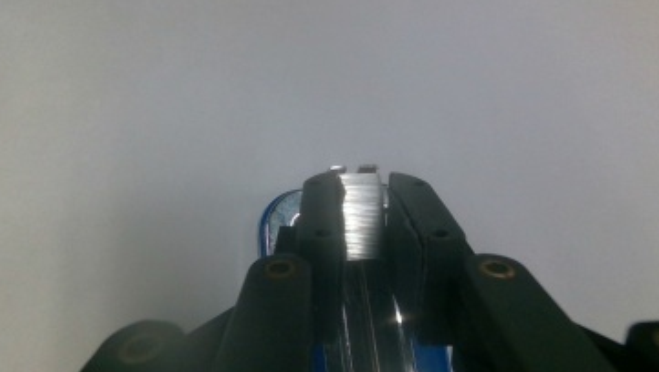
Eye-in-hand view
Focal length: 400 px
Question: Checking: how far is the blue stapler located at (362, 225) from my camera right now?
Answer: Roughly 9.5 centimeters.

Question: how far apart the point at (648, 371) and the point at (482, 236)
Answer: Straight line: 10.0 centimeters.

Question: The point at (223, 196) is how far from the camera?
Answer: I'd say 14.9 centimeters.

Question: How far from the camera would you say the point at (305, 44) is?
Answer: 18.1 centimeters, roughly.

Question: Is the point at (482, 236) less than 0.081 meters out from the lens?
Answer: No

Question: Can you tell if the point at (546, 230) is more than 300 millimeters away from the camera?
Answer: No

